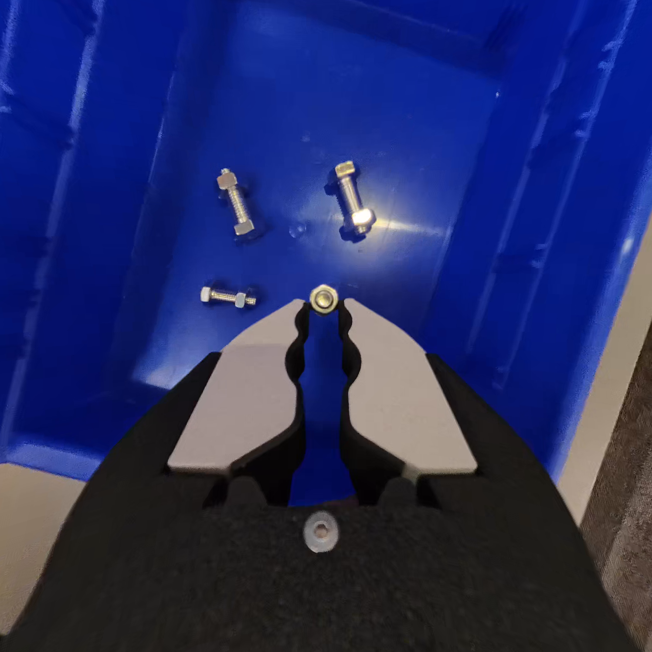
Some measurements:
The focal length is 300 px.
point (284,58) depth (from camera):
171 mm
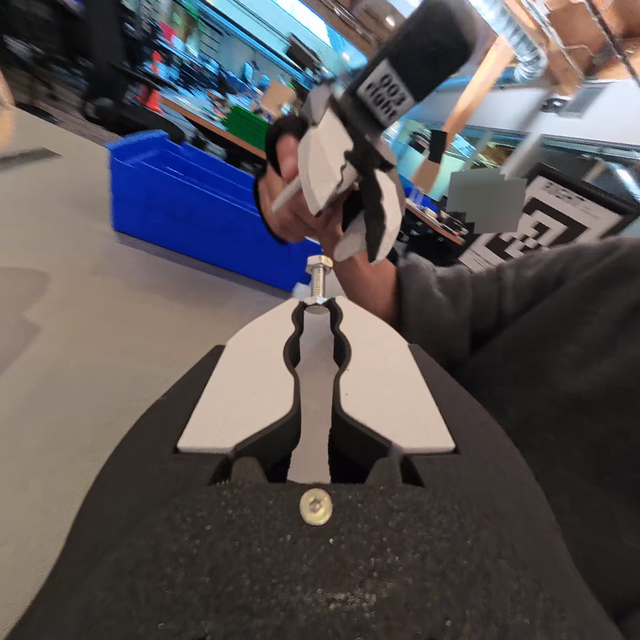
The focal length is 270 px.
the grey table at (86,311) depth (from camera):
250 mm
